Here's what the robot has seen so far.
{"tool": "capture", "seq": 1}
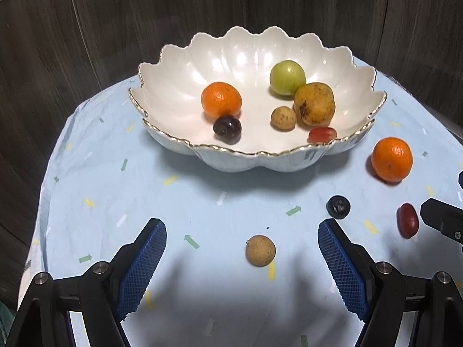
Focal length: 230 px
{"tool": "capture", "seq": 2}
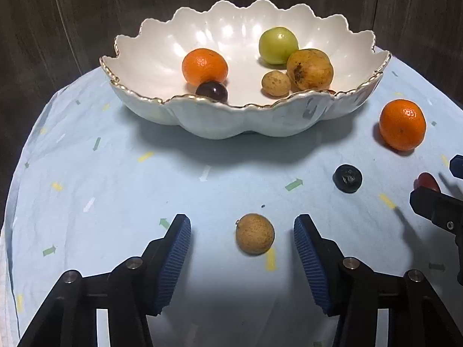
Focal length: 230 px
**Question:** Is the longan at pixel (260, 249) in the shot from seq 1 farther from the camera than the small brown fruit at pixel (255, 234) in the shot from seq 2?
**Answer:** Yes.

